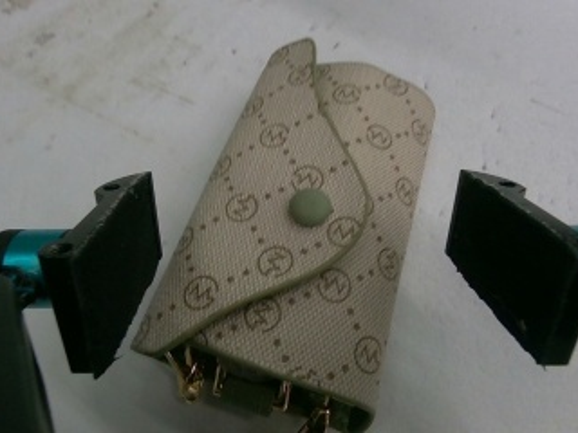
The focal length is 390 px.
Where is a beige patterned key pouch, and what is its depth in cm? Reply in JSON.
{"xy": [266, 327], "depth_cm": 8.8}
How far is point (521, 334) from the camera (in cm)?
8.0
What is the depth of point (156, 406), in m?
0.11
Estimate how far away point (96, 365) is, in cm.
7.3
